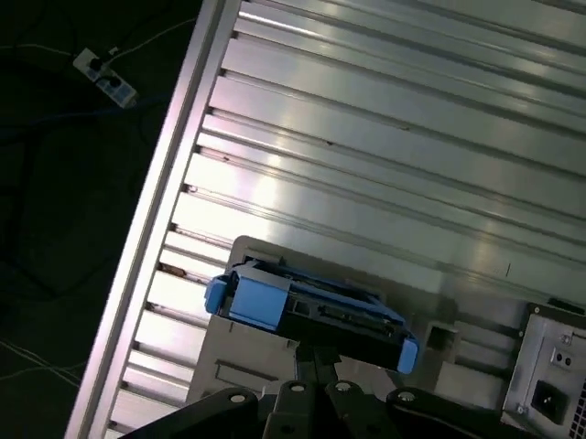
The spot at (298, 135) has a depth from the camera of 0.358 m.
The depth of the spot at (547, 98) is 0.350 m.
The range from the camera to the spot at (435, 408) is 0.100 m.
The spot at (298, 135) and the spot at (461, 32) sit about 0.190 m from each other.
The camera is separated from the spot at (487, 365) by 0.341 m.
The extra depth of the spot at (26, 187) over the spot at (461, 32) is 0.834 m.
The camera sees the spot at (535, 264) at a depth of 0.343 m.
